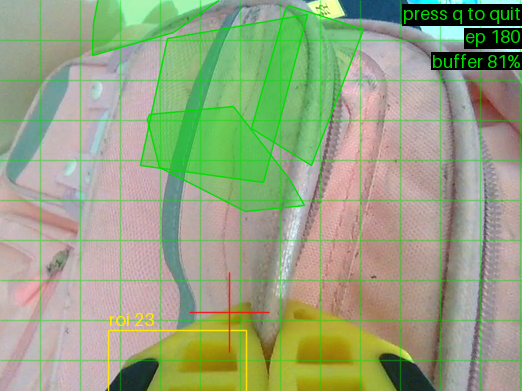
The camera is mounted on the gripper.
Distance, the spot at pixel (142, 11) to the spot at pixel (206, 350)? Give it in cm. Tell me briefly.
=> 38.1 centimetres
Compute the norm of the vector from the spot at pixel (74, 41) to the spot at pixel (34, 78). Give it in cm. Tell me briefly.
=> Estimated: 5.3 centimetres.
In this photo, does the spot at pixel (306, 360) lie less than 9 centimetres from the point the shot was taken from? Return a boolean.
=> true
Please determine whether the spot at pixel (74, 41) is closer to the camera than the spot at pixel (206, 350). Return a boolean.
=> false
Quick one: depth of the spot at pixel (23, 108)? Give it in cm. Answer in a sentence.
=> The spot at pixel (23, 108) sits about 34.6 centimetres away.
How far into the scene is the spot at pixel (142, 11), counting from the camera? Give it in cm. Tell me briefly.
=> Looks like 35.7 centimetres.
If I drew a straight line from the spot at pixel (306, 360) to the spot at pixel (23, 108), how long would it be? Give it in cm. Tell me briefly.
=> Just about 39.0 centimetres.
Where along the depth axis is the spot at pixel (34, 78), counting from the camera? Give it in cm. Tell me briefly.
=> 33.2 centimetres, roughly.
